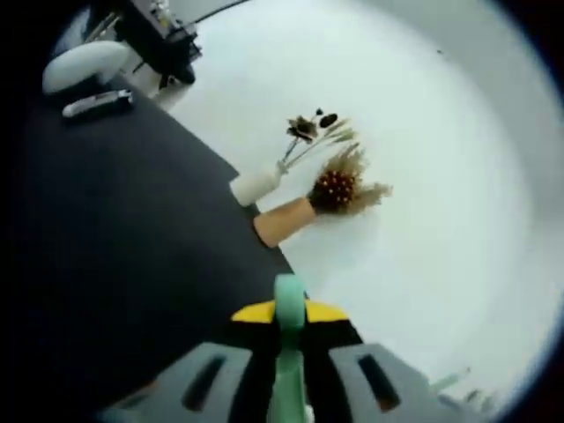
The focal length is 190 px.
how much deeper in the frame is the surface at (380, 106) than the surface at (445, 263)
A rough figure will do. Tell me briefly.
Just about 8 cm.
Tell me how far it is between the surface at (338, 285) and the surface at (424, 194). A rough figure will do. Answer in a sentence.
They're about 43 cm apart.
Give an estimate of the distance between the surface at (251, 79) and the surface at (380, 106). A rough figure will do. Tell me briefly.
Straight line: 55 cm.
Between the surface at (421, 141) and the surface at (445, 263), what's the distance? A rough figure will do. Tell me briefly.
Estimated: 47 cm.
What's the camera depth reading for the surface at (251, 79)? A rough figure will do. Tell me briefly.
65 cm.
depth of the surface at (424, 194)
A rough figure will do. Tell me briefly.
53 cm, roughly.
